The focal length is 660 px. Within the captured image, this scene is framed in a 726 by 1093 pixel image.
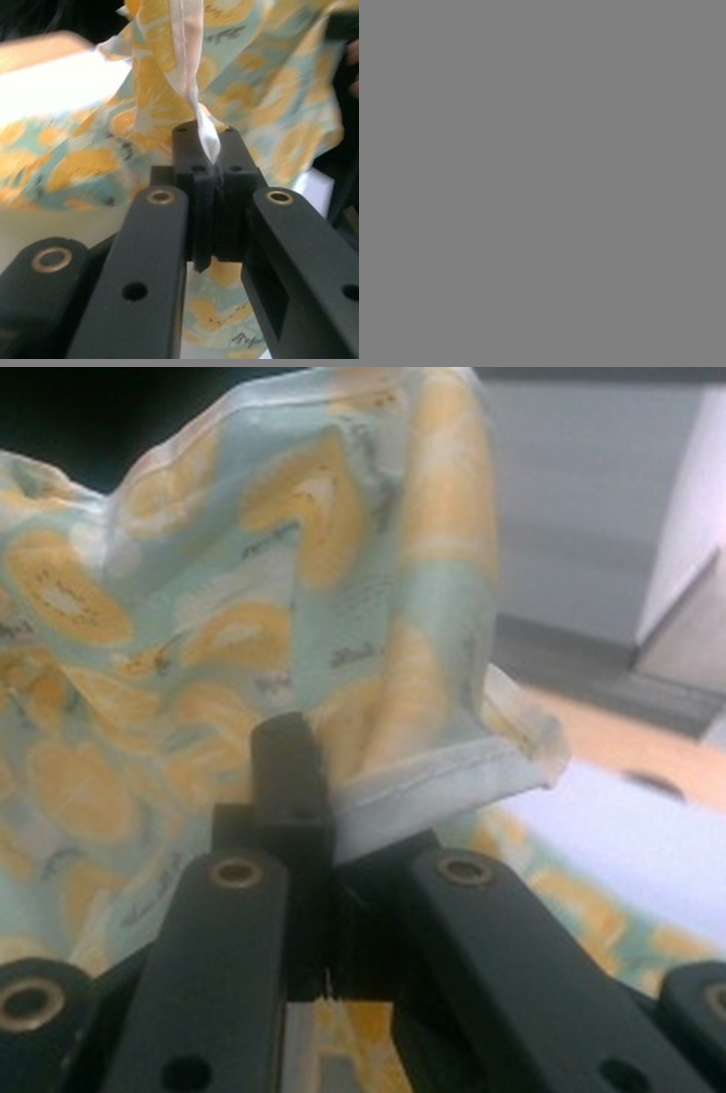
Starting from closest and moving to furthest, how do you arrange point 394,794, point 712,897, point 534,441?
point 394,794 < point 712,897 < point 534,441

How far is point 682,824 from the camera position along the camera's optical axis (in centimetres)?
44.8

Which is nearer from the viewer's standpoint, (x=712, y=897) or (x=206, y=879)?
(x=206, y=879)

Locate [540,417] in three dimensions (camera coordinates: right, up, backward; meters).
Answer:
(0.430, 0.780, -1.726)

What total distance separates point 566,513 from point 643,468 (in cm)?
18.4

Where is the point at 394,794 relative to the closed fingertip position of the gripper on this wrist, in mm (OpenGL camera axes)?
(14, -2, 25)

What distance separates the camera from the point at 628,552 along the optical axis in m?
1.76

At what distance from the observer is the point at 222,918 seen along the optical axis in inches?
2.52

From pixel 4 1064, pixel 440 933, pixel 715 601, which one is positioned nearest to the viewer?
pixel 4 1064

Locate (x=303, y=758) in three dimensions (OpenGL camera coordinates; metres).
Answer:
(-0.009, -0.004, -0.097)

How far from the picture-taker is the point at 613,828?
1.447 ft

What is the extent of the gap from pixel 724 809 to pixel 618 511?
4.731 feet

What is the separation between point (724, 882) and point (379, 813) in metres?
0.39

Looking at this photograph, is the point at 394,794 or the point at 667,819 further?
the point at 667,819

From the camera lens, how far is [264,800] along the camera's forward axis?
0.09m

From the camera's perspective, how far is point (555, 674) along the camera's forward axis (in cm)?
177.0

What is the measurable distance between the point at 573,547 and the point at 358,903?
6.108 ft

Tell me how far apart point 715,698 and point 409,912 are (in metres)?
1.82

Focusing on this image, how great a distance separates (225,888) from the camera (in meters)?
0.07

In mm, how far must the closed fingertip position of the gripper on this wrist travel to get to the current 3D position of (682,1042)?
67

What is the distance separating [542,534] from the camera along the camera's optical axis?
5.940ft

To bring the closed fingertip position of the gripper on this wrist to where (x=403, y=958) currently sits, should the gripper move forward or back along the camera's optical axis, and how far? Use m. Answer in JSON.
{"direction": "back", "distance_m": 0.035}

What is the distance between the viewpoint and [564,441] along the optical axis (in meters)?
1.73

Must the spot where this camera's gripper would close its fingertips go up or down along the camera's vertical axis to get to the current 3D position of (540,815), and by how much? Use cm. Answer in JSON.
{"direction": "down", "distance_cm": 4.9}

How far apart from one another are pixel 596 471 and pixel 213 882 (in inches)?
73.82

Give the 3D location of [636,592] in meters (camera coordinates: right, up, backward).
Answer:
(0.670, 0.344, -1.778)

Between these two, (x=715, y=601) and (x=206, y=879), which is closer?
(x=206, y=879)
